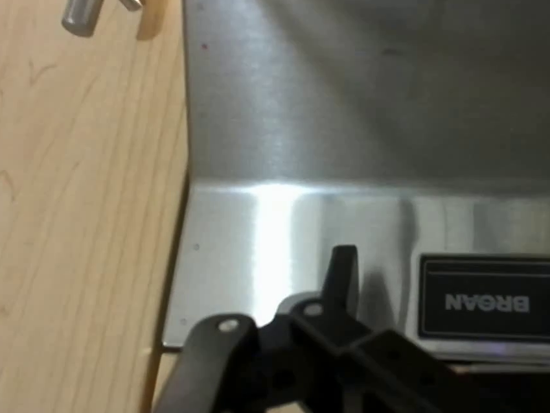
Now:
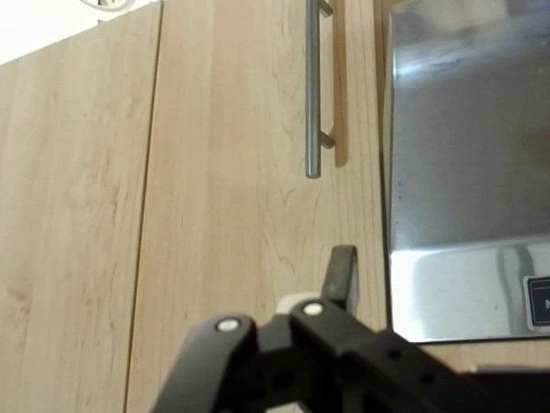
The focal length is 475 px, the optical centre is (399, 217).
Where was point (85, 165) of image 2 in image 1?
out of view
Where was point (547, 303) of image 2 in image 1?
[448, 301]
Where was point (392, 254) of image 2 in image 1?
[195, 189]
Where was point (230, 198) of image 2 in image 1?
out of view
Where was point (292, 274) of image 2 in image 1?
[8, 202]
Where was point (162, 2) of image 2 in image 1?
out of view
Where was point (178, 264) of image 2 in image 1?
out of view
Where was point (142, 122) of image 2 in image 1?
out of view
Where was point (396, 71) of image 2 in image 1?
out of view
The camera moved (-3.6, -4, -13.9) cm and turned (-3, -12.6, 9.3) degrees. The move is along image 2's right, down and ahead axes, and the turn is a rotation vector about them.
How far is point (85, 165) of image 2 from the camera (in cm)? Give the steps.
In image 1: out of view, so can't triangulate
Estimated depth ≈ 51.0 cm
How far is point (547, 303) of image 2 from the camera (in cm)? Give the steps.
In image 1: (448, 301)
Lens distortion: small
Corrected for the turn = (448, 301) rotated by (3, 12.6, -9.3) degrees = (568, 261)
Disparity in y = 261 − 303 = -42 px
Pixels from centre = 261 − 217 = 44 px
Depth = (focal length × move down − pixels from centre × move ahead) / disparity = (475 × (-4) − 44 × (-13.9)) / (-42) = (-1900 − (-611.6)) / (-42) = -1288.4 / (-42) = 30.7 cm
